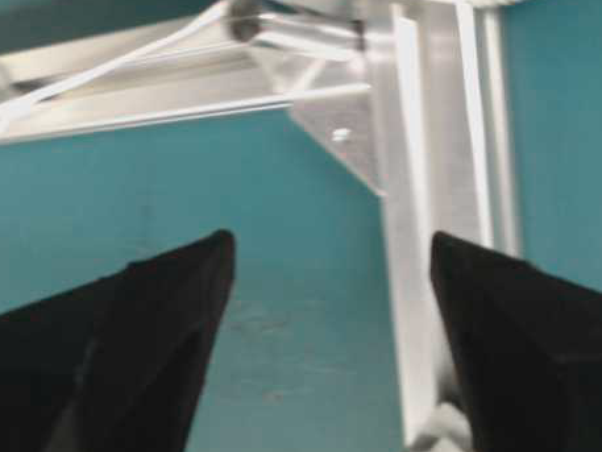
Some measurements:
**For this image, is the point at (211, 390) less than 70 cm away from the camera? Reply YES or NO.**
YES.

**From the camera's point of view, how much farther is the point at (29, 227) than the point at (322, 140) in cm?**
9.7

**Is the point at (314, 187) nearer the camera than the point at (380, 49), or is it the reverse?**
point at (380, 49)

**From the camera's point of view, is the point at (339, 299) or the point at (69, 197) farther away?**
point at (69, 197)

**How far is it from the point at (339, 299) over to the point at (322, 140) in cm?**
5.8

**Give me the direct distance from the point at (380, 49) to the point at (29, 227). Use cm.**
17.8

